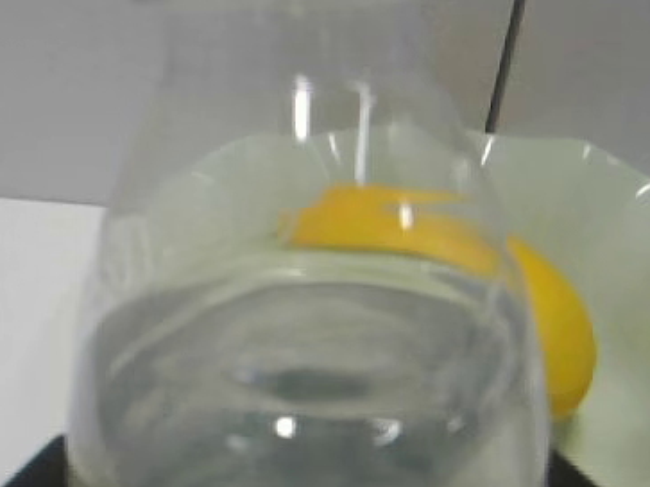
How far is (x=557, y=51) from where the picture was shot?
34.7cm

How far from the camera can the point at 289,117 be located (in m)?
0.362

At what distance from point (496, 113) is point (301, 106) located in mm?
80

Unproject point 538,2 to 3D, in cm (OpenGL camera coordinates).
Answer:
(7.9, 9.0, -33.6)

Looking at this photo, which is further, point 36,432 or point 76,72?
point 76,72

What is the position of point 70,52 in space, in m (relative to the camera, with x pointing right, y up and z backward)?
(-0.100, 0.075, -0.343)

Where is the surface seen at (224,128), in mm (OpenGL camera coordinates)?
(-41, 47, -358)

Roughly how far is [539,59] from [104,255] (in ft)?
0.606

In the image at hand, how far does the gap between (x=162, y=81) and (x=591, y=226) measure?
0.175 m

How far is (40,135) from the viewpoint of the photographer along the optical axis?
14.19 inches

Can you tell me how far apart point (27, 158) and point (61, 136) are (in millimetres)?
19

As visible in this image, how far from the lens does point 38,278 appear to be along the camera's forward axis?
1.073 feet

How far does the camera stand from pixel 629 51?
1.139 ft

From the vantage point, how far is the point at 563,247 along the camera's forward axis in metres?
0.340

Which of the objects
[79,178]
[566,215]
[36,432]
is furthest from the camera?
[79,178]

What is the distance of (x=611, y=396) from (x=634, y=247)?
0.189 ft

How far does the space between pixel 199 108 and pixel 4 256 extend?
3.81 inches

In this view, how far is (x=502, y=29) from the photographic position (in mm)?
343

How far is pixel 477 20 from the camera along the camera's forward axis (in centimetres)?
34.1

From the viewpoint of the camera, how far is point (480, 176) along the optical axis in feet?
1.149

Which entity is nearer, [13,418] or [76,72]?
[13,418]

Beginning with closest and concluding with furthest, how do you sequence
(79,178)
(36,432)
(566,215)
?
(36,432) → (566,215) → (79,178)
